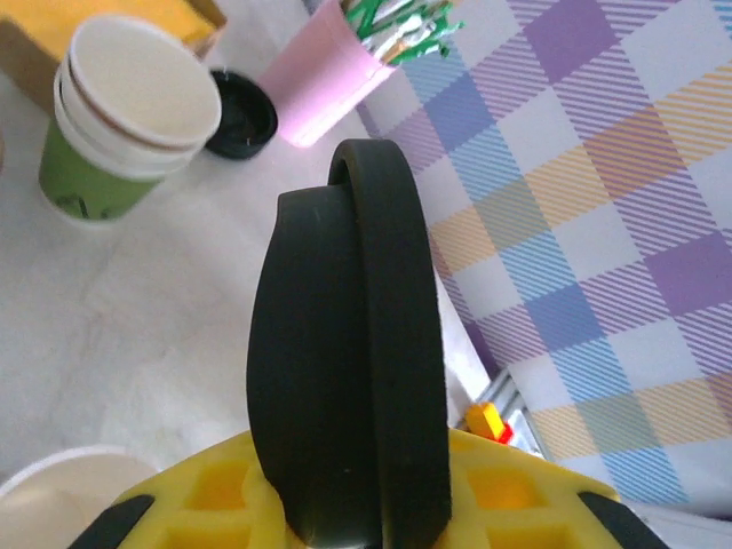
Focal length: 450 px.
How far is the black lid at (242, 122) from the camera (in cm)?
48.9
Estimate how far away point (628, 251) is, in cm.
60.4
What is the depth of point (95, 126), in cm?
24.8
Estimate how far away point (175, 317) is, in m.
0.374
